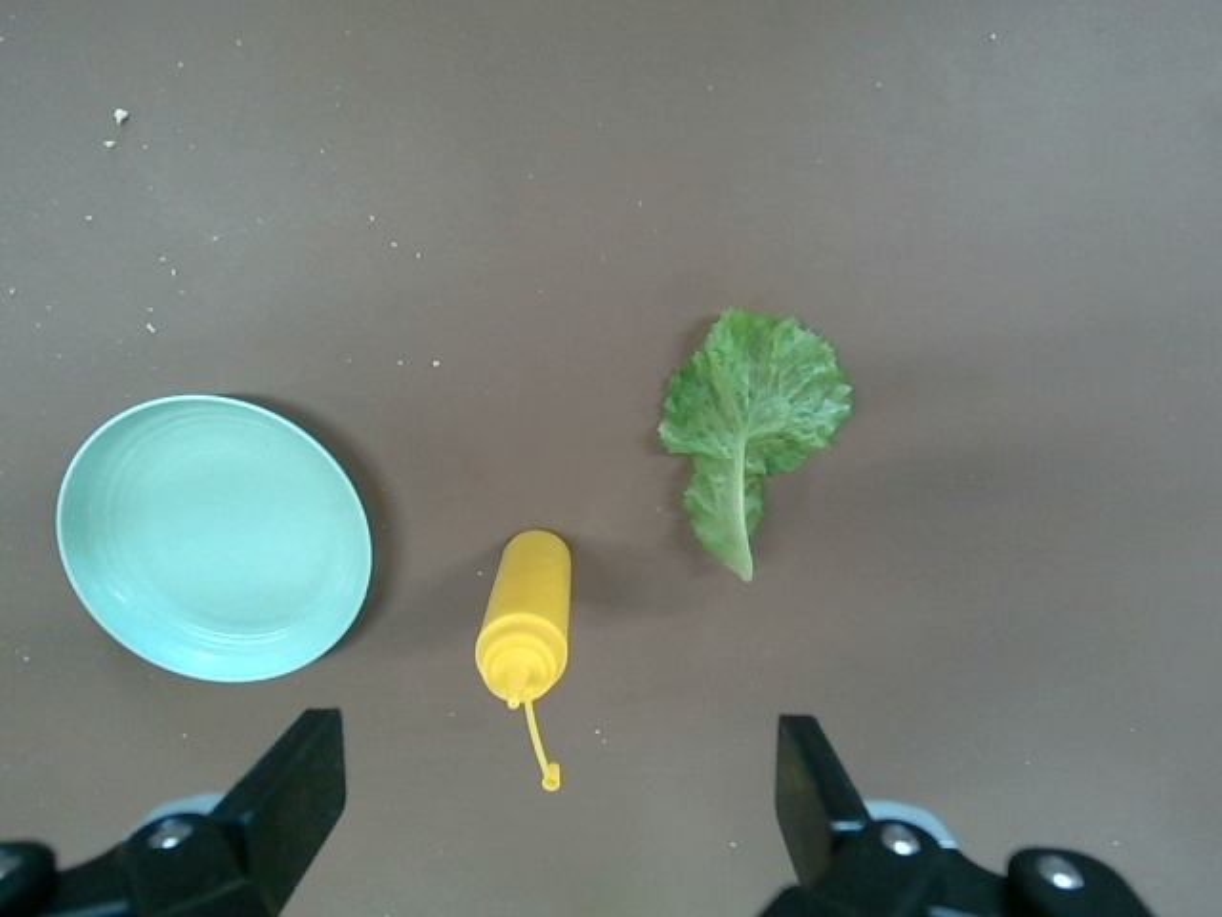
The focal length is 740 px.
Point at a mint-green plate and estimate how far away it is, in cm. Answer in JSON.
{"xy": [218, 553], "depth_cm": 49.7}
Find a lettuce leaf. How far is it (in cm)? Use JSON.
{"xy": [760, 400], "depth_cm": 47.3}
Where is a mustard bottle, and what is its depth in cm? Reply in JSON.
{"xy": [524, 635], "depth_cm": 36.5}
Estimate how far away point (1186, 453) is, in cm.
51.2
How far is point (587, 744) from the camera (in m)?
0.55
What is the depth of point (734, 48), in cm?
43.4
